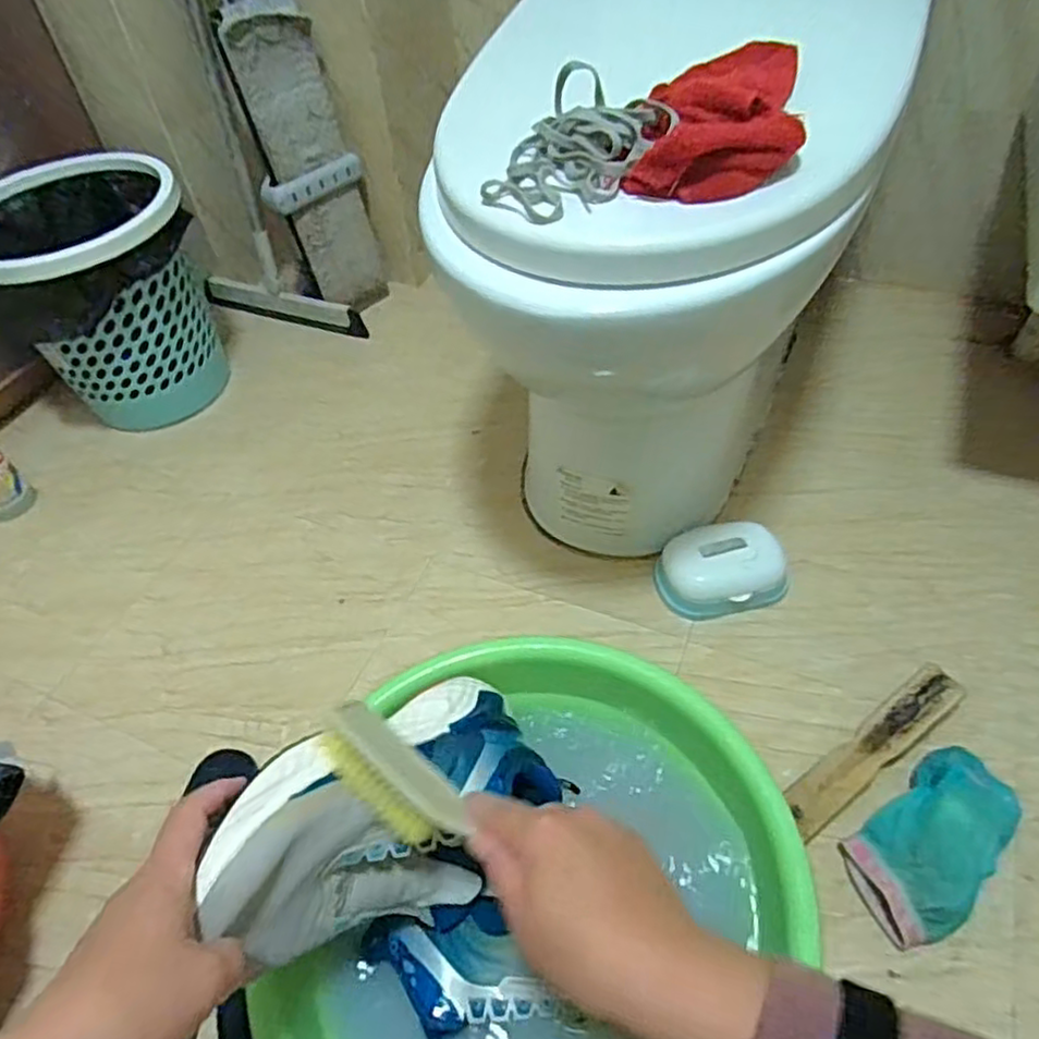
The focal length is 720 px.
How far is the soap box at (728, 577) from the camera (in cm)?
77.3
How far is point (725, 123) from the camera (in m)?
0.484
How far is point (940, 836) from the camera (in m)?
0.562
